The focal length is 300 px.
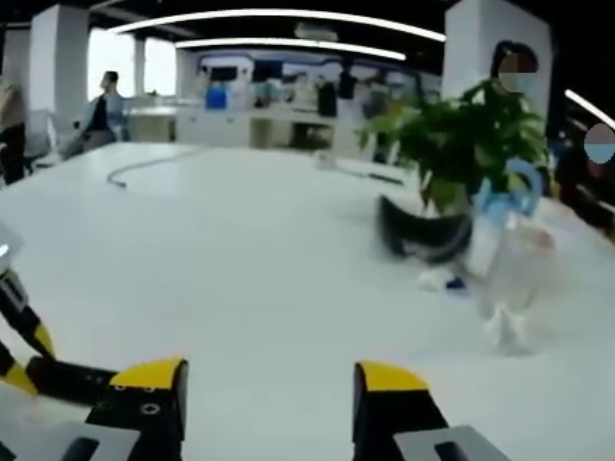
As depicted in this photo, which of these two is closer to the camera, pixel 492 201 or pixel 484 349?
pixel 484 349

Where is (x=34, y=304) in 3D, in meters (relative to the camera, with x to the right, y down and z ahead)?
(-0.343, 0.101, 0.250)

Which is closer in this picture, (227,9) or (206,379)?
(206,379)

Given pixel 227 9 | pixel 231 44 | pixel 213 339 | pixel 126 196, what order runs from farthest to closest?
pixel 231 44
pixel 227 9
pixel 126 196
pixel 213 339

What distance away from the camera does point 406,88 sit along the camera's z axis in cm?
396.2

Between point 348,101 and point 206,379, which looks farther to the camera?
point 348,101

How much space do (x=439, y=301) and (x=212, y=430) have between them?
331 millimetres

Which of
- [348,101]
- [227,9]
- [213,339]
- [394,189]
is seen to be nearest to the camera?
[213,339]

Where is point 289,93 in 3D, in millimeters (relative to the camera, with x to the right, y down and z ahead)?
(-202, -1811, 3624)

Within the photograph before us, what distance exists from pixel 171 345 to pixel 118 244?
0.244 metres

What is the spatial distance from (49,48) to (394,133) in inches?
166.11

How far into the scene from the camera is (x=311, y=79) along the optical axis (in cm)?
416.6

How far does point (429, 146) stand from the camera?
0.484m

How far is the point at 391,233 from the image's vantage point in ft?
1.539

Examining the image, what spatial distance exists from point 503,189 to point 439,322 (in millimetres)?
228

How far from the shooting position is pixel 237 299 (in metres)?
0.350

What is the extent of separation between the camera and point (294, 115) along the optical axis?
109.81 inches

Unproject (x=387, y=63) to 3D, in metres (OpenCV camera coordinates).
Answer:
(1.344, -2.599, 4.056)

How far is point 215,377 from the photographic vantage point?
0.796ft

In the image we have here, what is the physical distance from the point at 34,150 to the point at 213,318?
338.7cm

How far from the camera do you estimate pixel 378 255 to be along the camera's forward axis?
0.488 metres

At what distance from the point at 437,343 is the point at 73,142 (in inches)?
124.25

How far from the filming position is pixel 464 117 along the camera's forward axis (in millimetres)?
440
